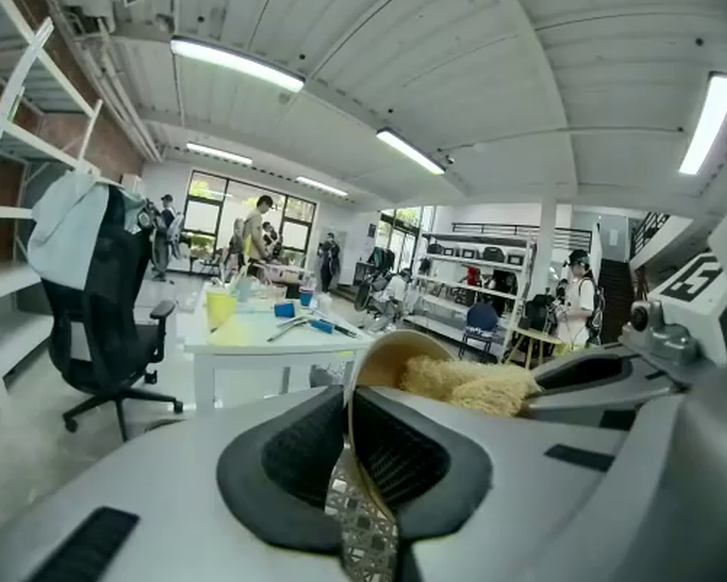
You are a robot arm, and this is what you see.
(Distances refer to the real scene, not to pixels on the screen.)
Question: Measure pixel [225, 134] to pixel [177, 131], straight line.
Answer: 101.5 cm

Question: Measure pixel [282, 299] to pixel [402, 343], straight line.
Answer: 89.1 cm

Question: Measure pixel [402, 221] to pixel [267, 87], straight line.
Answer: 380.4 cm

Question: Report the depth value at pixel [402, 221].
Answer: 494.0 cm

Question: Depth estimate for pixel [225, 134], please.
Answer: 265.2 cm

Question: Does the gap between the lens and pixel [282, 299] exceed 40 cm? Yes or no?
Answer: Yes

